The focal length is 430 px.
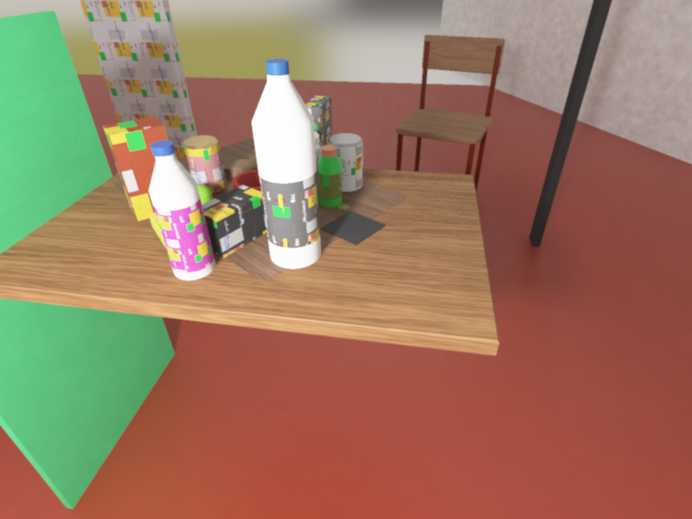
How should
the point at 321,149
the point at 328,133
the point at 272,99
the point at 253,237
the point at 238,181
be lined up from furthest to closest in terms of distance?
the point at 328,133 → the point at 238,181 → the point at 321,149 → the point at 253,237 → the point at 272,99

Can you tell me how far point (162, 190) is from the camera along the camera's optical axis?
61.2 cm

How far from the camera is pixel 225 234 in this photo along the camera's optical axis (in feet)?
2.40

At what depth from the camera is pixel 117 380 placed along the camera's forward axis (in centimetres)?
130.3

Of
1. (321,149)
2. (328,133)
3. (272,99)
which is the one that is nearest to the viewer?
(272,99)

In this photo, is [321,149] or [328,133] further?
[328,133]

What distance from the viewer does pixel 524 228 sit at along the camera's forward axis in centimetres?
231.4

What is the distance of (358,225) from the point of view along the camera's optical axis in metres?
0.83

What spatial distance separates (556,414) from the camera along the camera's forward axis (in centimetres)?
138.4

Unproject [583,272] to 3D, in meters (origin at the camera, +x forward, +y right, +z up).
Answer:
(1.991, 1.093, -0.062)

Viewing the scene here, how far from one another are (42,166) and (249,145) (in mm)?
481

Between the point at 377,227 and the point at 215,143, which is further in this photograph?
the point at 215,143

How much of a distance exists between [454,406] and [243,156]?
39.95 inches

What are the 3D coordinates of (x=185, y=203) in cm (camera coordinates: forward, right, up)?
(62.9, -23.3, 8.1)

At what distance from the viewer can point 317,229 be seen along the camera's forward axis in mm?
712

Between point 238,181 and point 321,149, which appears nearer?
point 321,149

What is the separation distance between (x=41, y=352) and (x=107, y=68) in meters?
1.98

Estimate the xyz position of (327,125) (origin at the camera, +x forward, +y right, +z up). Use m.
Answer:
(0.968, -0.042, 0.299)

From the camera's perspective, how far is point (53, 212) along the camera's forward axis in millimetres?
1019

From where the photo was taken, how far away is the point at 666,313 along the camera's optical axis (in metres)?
1.76

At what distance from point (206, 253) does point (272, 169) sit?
0.18 metres

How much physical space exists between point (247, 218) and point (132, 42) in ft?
6.93

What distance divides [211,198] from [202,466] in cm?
83.8
